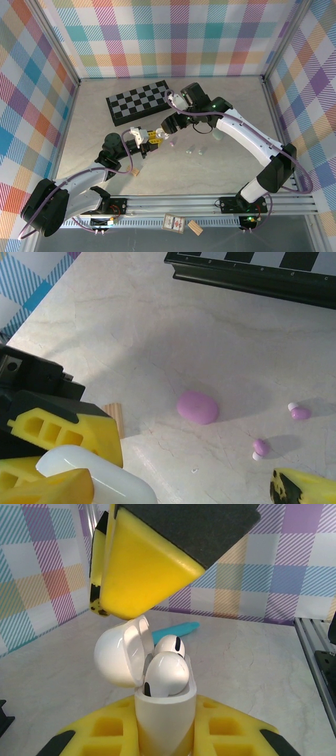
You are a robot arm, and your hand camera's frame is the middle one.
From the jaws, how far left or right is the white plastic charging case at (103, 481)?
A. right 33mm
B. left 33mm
B

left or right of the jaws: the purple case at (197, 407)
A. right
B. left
A

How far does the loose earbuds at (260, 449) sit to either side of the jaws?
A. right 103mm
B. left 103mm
A

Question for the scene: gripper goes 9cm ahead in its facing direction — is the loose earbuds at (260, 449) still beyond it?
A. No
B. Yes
B

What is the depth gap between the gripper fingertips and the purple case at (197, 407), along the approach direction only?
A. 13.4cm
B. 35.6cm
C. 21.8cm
C

